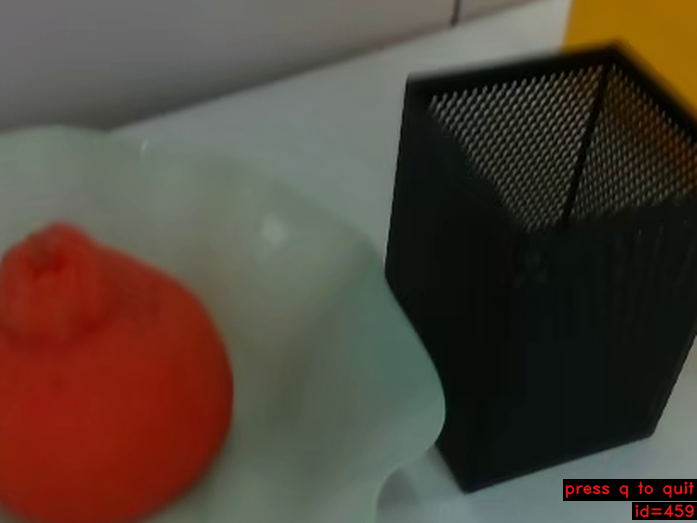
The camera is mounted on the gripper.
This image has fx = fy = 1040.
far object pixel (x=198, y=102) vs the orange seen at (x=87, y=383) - pixel (x=198, y=102)
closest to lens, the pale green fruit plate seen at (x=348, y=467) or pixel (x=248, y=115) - the pale green fruit plate seen at (x=348, y=467)
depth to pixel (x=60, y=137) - 34 cm
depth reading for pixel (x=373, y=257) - 32 cm
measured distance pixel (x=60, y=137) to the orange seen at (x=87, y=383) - 11 cm
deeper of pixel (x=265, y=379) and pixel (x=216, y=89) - pixel (x=216, y=89)
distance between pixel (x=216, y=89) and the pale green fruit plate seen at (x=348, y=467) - 24 cm
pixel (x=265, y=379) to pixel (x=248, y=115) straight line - 16 cm
